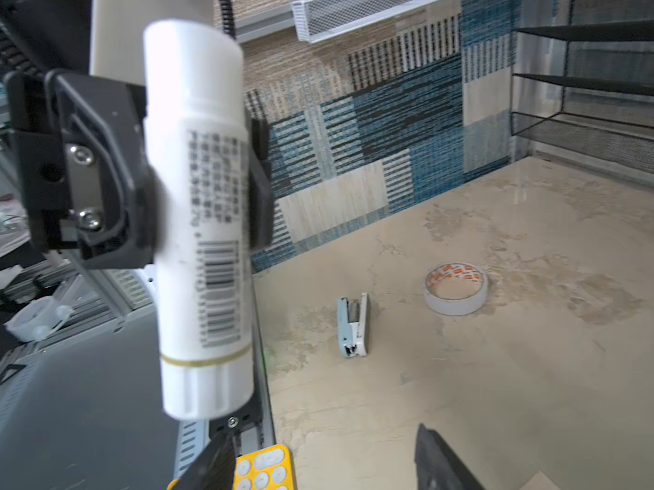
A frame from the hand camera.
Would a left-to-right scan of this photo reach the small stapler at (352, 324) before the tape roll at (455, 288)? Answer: Yes.
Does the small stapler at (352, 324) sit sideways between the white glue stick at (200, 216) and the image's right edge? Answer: Yes.
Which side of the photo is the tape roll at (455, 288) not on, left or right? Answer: Left.
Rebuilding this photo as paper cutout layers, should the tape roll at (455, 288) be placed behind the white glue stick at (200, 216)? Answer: Yes.
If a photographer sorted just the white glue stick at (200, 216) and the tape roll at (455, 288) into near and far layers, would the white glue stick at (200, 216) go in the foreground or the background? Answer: The foreground.
